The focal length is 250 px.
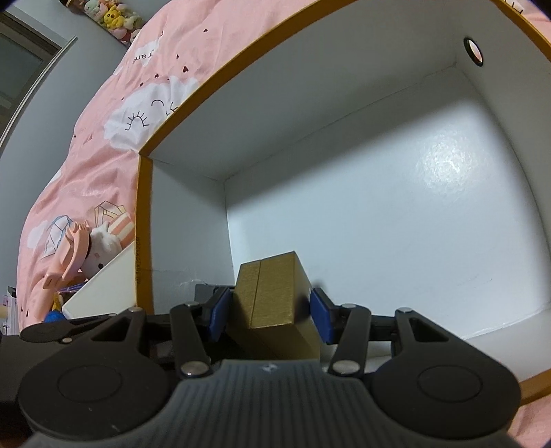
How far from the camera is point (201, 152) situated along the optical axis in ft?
0.811

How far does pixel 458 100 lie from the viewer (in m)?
0.152

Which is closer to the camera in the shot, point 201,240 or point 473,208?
point 473,208

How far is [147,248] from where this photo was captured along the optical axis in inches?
8.18

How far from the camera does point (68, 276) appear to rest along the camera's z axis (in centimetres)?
24.7

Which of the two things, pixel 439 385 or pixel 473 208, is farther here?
pixel 473 208

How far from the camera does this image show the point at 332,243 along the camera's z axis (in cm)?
21.3

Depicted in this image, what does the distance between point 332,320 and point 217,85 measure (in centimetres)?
17.6

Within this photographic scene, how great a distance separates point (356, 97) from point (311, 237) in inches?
5.22

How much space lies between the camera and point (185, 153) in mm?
242

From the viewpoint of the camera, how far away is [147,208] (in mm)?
220

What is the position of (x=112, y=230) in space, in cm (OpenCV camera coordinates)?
(-21.7, -0.1, 30.1)

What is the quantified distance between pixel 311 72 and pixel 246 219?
0.165m

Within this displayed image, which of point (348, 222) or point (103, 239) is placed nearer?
point (348, 222)

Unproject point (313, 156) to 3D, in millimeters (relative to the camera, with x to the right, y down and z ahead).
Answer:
(37, -71, 237)

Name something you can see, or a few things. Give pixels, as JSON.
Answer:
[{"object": "doorway", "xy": [21, 69]}, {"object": "gold box", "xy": [271, 292]}]

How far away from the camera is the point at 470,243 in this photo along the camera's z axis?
14.2cm

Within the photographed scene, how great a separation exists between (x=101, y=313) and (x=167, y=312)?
8.4 centimetres
